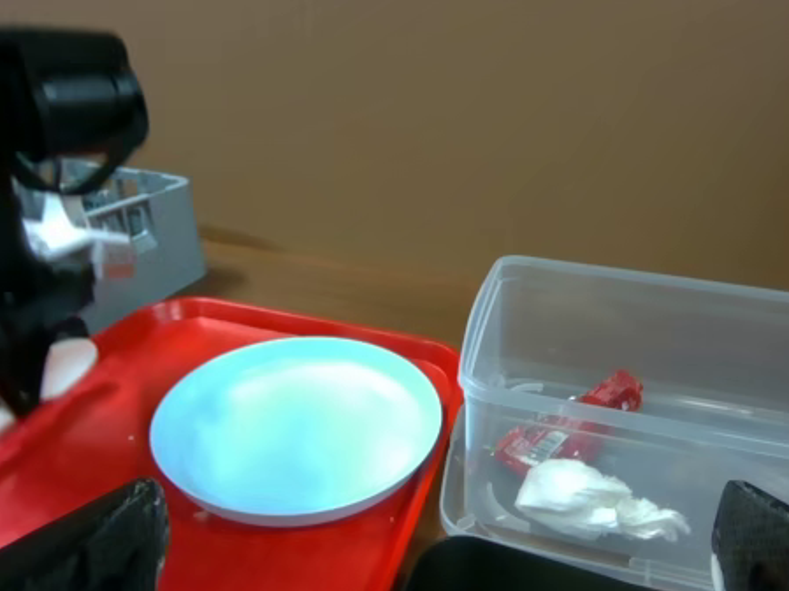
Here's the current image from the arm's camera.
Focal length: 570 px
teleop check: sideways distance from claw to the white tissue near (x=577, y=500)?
The left/right displacement of the white tissue near (x=577, y=500) relative to the tool tip is 70mm right.
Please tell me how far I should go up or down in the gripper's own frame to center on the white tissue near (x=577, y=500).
In gripper coordinates, the vertical correction needed to align with the white tissue near (x=577, y=500) is 147mm down.
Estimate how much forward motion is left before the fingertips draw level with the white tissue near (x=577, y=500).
For the fingertips to be even with the white tissue near (x=577, y=500), the arm must advance 153mm.
